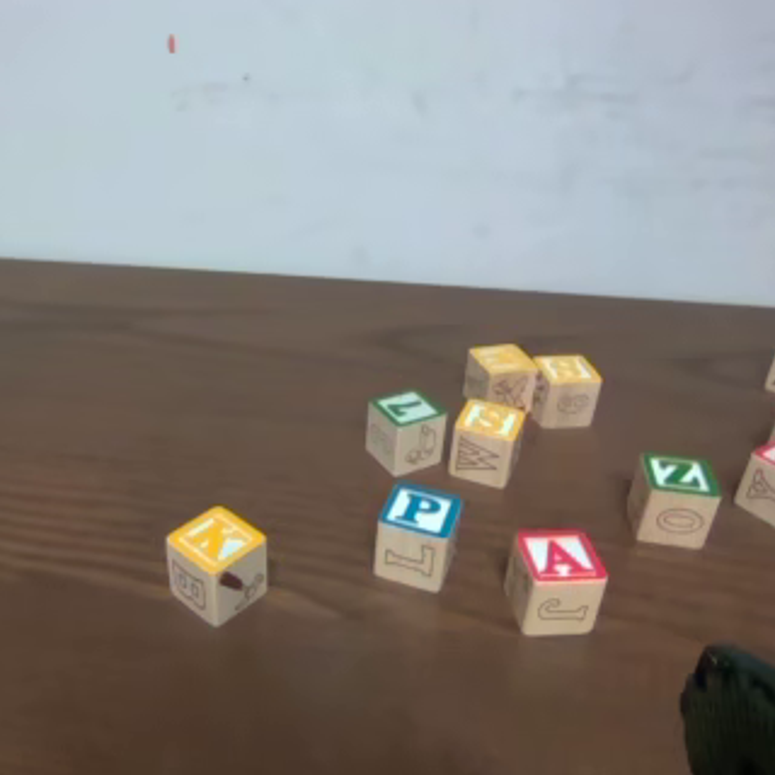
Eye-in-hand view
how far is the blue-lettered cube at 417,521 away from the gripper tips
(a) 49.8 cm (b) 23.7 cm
b
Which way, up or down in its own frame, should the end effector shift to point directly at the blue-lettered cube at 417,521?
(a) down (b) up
a
